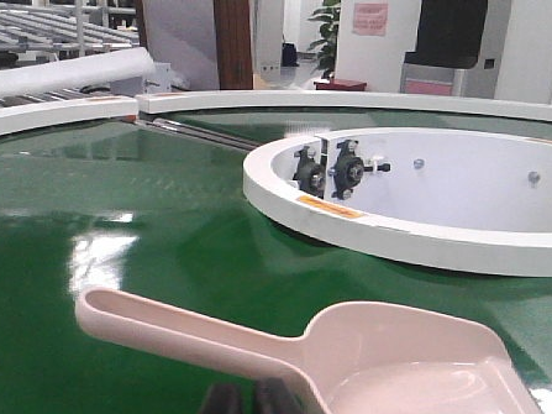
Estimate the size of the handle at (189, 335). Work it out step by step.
Physical size ≈ 11.8 cm
Endpoints: (75, 305), (295, 364)
Size in the image = sqrt((295 - 75)^2 + (364 - 305)^2) = 228 px
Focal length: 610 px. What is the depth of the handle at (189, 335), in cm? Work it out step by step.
Depth = focal length * physical size / size in the image = 610 * 11.8 / 228 = 31.6 cm
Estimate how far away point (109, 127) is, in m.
1.243
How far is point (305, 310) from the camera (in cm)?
52.3
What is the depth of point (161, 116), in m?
1.380
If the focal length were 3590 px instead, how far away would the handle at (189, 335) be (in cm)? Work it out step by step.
Depth = focal length * physical size / size in the image = 3590 * 11.8 / 228 = 185.8 cm
